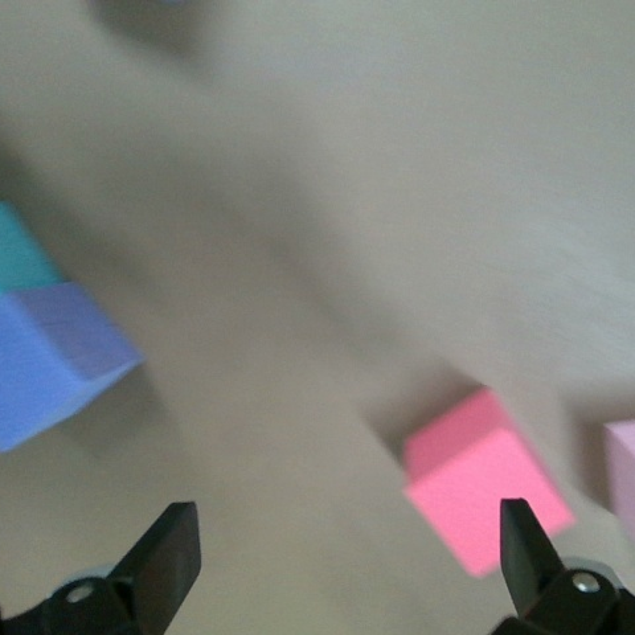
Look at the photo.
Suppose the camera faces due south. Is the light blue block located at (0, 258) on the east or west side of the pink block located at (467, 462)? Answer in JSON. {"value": "east"}
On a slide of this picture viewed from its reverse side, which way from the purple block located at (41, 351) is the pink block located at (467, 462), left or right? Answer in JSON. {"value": "left"}
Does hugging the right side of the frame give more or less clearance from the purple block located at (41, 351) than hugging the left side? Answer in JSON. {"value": "more"}
